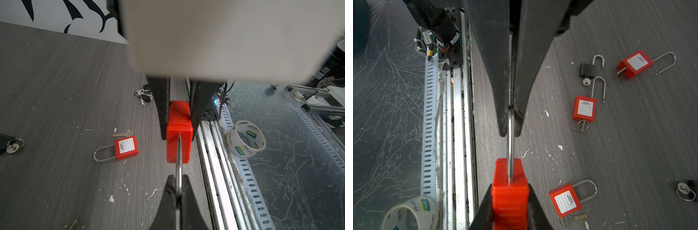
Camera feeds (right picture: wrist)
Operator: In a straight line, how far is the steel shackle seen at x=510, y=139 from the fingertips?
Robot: The steel shackle seen at x=510, y=139 is 4.0 cm away.
